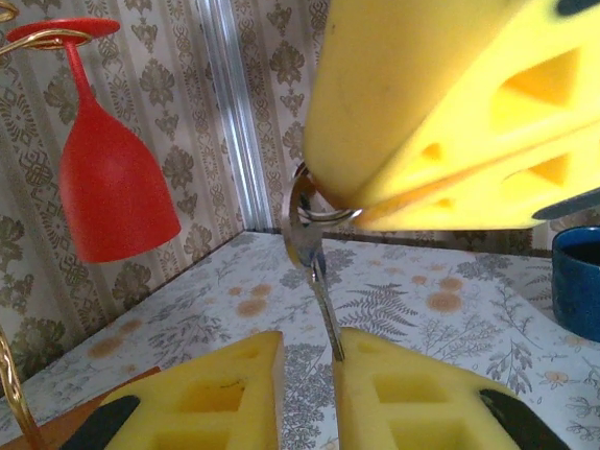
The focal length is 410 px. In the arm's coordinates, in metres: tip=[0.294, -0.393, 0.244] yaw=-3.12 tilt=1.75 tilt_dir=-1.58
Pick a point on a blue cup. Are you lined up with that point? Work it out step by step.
Blue cup: at (594, 283)
Going straight down, the gripper lands: below the picture
Offset right in the picture: about 0.232 m
Offset up in the picture: about 0.243 m
Picture right, in the arm's axes = (cos(yaw), sin(yaw)) = (cos(-3.12), sin(-3.12)) = (-1.000, -0.022)
Picture up, in the arm's axes = (-sin(yaw), cos(yaw)) = (0.022, -1.000)
Move = offset right * picture right + offset up * picture up = 0.232 * (-1.000, -0.022) + 0.243 * (0.022, -1.000) = (-0.227, -0.248) m
Goal = tip + move = (0.294, -0.393) + (-0.227, -0.248) = (0.067, -0.641) m
Distance to move = sqrt((-0.227)^2 + (-0.248)^2) = 0.336 m
Lined up (within 0.02 m)? 0.336 >= 0.02, so no
